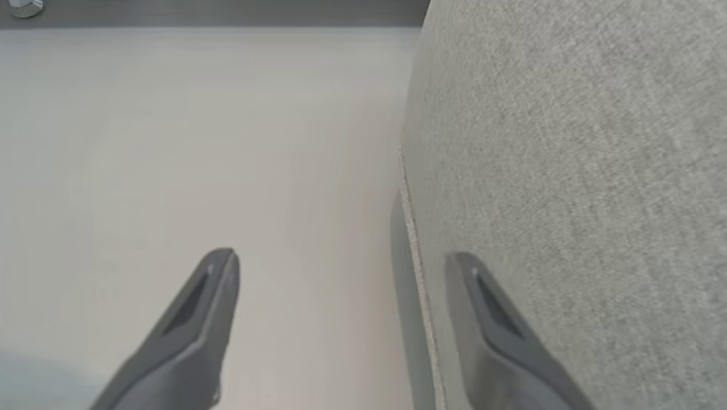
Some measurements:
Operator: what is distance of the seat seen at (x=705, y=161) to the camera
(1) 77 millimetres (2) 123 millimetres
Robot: 2
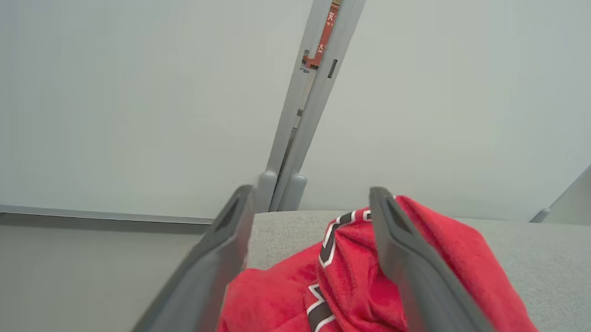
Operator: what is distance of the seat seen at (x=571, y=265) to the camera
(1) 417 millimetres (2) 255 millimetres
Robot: 1
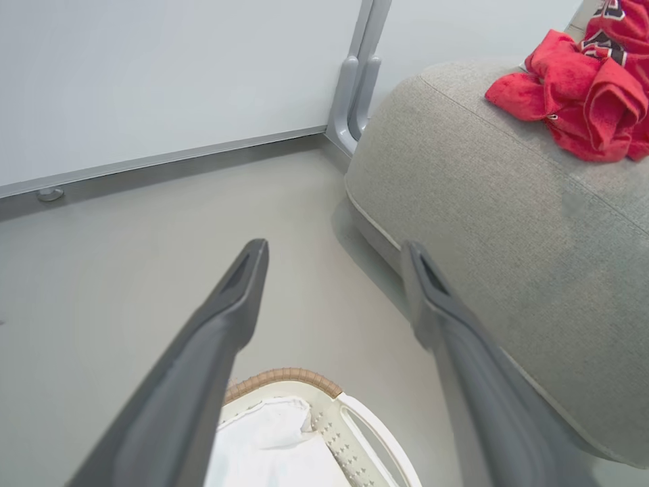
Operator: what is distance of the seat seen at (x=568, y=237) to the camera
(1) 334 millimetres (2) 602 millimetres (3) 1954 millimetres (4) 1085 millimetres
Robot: 1
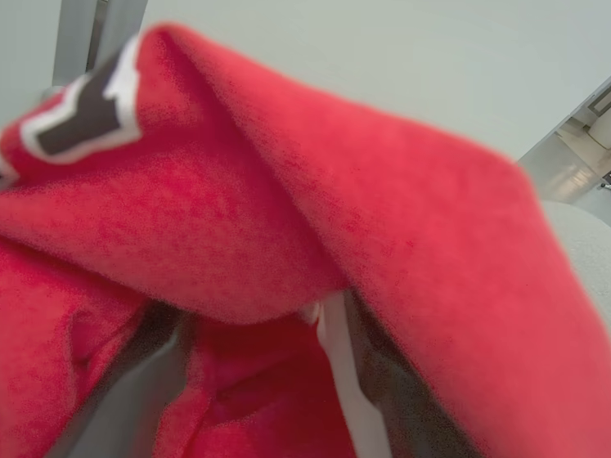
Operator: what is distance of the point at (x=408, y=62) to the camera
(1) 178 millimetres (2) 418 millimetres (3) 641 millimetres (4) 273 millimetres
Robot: 3
